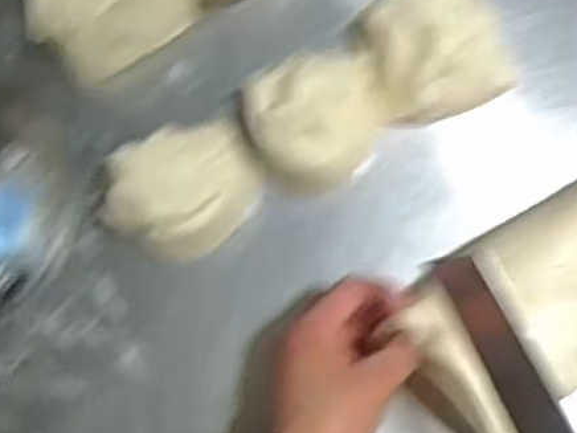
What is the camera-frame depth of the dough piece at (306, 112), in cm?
55.1
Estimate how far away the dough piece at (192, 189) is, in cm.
53.7
